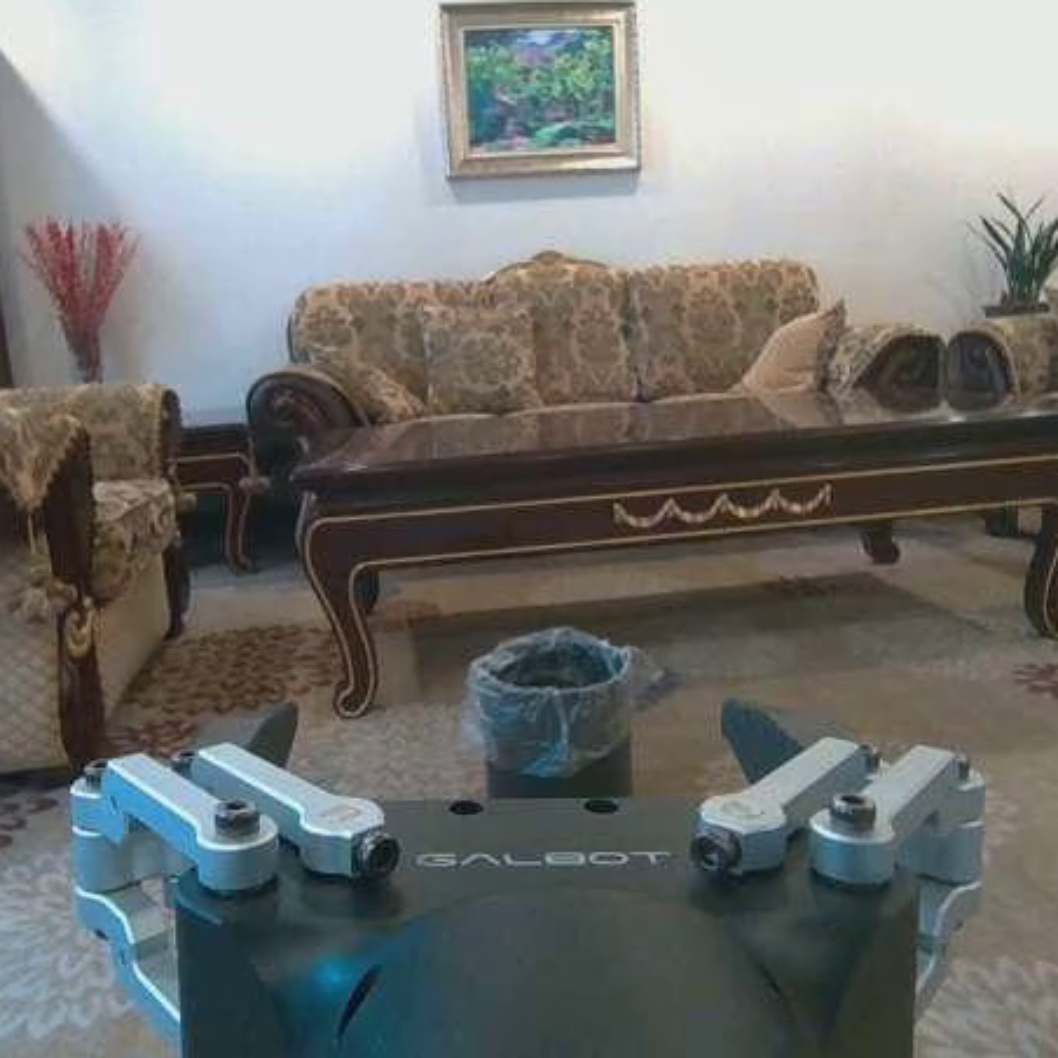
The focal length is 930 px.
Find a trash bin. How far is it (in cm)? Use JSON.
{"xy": [553, 703], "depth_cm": 120.6}
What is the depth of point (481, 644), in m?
2.229
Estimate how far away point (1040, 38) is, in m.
3.838
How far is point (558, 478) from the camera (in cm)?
181.0
